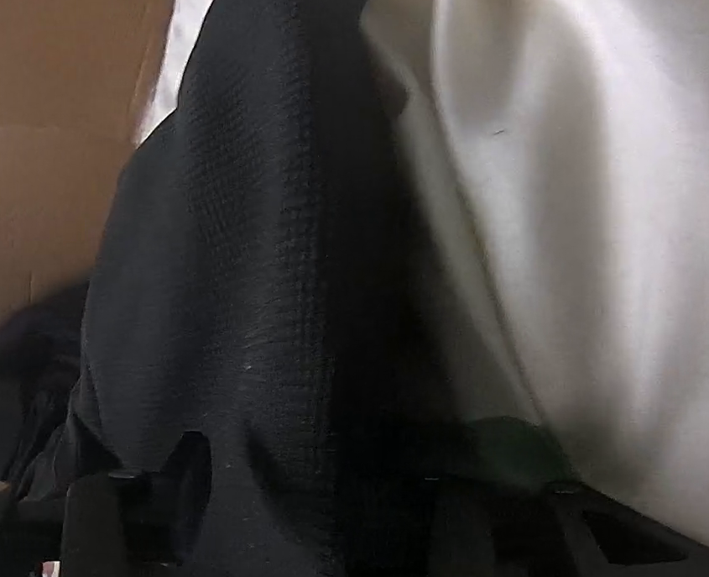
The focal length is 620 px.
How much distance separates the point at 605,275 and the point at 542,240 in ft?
0.044

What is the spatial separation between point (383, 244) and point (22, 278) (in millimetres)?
681

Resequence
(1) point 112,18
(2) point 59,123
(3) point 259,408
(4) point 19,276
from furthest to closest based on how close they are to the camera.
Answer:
(4) point 19,276, (2) point 59,123, (1) point 112,18, (3) point 259,408

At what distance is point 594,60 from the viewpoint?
0.101m

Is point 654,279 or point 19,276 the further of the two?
point 19,276

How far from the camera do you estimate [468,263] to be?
0.116 metres

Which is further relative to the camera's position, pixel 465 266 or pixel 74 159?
pixel 74 159

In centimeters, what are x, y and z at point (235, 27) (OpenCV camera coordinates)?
(-2.7, -6.3, 13.9)

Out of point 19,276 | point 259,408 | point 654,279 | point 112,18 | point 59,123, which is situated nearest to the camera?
point 654,279

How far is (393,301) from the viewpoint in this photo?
11.3cm

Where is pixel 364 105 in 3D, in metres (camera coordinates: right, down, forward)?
(0.002, -0.035, 0.118)

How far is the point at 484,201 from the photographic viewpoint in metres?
0.114

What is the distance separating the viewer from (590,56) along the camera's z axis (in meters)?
0.102

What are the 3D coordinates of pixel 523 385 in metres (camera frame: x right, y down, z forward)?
(0.030, 0.017, 0.107)

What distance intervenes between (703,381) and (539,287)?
0.110ft

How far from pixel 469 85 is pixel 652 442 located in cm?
7.5

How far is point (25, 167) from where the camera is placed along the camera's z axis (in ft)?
1.796

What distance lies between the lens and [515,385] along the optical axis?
10.8cm

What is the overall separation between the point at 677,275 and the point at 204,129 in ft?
0.364

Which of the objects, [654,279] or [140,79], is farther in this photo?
[140,79]

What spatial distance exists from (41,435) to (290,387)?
2.055ft

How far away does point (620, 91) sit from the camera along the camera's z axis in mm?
97

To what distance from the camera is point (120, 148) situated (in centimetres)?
56.3
